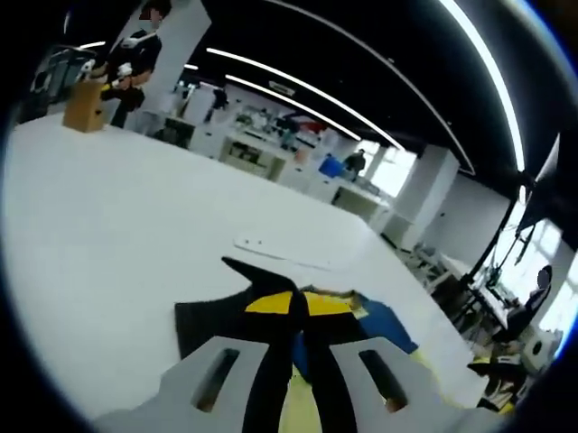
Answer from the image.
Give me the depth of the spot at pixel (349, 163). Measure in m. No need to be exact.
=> 4.0
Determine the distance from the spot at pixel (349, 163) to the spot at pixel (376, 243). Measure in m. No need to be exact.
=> 3.4
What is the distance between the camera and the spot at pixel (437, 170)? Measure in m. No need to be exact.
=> 3.3
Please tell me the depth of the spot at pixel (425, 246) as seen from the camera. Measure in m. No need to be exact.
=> 2.8
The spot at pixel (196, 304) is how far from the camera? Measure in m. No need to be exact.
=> 0.2
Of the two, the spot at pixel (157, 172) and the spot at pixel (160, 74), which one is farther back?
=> spot at pixel (160, 74)
